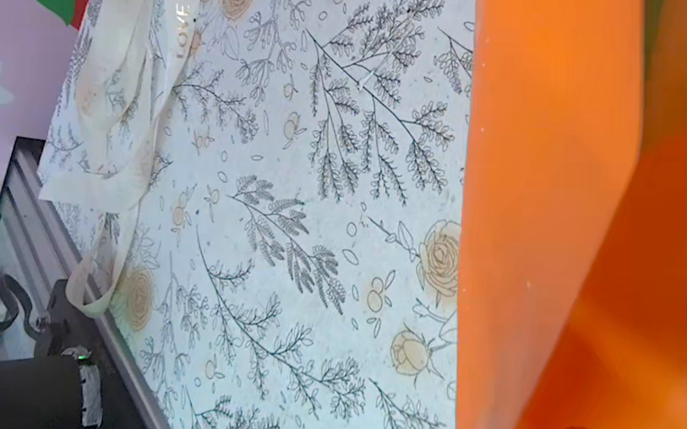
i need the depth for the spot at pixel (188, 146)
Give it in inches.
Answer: 14.7 in
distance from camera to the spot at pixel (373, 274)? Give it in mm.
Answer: 248 mm
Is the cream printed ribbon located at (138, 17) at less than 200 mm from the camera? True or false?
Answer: False
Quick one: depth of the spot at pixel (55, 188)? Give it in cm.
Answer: 52.6 cm
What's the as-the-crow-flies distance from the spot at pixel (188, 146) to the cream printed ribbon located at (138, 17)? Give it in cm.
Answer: 12.9 cm
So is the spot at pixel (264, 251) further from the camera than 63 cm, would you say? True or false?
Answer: False
